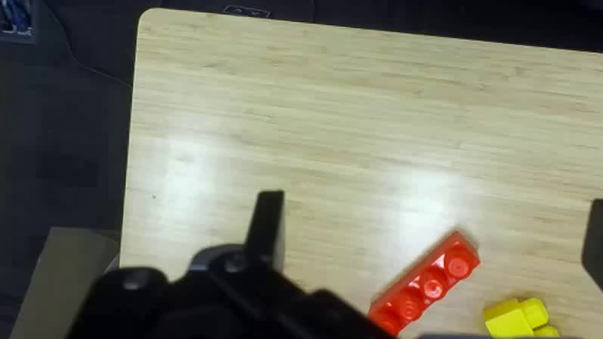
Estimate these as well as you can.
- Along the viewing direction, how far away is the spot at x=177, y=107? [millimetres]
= 630
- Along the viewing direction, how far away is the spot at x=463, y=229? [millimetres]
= 571
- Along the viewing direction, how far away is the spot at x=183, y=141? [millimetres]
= 635
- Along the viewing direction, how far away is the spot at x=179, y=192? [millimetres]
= 646
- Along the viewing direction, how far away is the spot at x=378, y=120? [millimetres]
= 578
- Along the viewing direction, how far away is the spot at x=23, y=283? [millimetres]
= 1693
